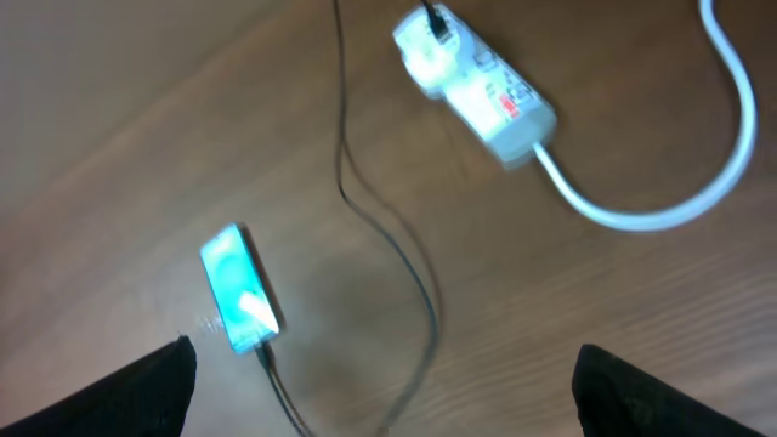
The separation between the fingertips and the phone measures 41.8 cm.
